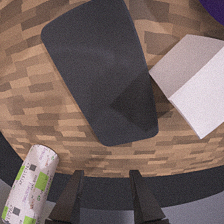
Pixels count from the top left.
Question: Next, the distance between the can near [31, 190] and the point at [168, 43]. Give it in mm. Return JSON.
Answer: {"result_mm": 212}

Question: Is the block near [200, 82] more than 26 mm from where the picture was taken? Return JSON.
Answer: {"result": true}

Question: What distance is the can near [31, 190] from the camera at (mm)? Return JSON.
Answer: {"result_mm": 107}

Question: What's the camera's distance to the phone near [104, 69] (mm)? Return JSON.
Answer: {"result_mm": 95}

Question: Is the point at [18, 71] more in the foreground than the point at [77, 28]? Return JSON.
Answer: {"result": false}

